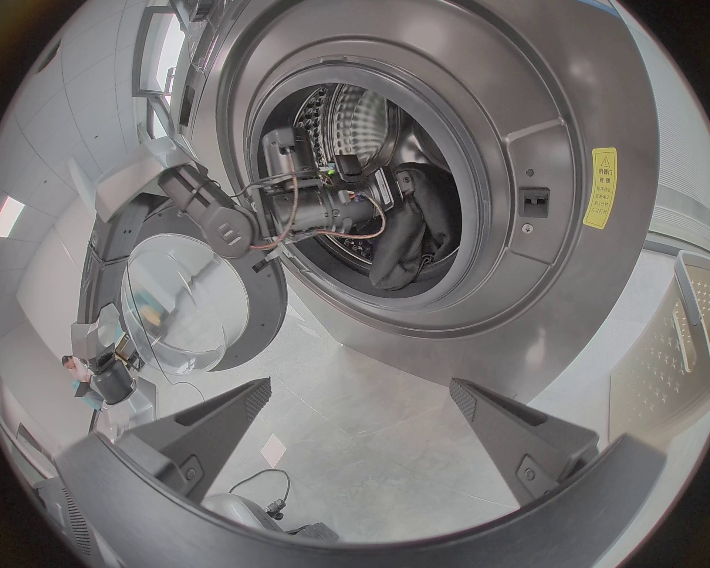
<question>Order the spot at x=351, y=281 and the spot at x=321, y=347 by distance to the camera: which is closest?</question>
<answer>The spot at x=351, y=281</answer>
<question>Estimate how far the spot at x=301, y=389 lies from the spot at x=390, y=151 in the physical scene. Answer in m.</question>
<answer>0.750 m</answer>
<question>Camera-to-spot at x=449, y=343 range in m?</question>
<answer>0.278 m</answer>
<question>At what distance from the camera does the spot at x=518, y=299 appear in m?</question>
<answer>0.158 m</answer>
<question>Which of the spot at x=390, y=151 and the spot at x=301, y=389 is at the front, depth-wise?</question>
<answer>The spot at x=390, y=151</answer>
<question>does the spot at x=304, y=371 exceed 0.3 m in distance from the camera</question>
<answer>Yes</answer>
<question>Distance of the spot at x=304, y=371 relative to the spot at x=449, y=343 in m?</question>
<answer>0.552 m</answer>
